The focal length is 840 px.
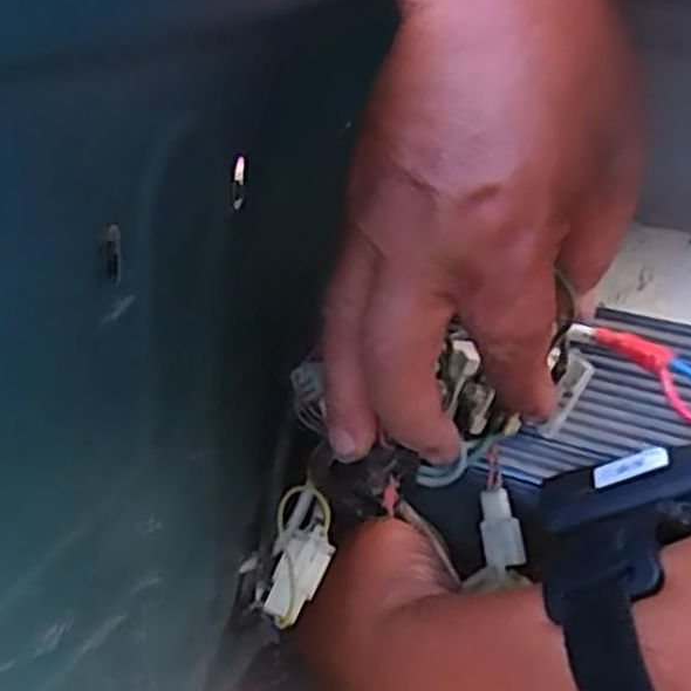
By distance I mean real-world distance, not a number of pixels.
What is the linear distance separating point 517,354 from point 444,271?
37 millimetres

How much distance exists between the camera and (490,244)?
0.879 feet

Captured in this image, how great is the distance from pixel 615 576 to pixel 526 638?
1.27 inches

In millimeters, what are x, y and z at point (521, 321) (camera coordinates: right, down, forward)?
(51, -6, 277)

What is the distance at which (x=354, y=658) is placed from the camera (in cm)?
31.1

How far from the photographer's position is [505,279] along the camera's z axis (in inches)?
10.71

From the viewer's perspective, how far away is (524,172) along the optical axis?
26.2 centimetres

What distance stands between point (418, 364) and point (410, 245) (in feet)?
0.124

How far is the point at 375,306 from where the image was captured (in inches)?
10.99

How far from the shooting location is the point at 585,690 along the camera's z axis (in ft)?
0.817

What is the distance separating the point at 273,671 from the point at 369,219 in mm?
272

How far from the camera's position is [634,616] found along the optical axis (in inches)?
9.67

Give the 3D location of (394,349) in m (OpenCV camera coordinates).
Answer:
(0.013, 0.002, 0.274)

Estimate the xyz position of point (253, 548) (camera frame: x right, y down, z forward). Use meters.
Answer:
(-0.045, 0.095, 0.383)

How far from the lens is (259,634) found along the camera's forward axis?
366 mm

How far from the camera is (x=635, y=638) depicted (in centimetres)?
24.2
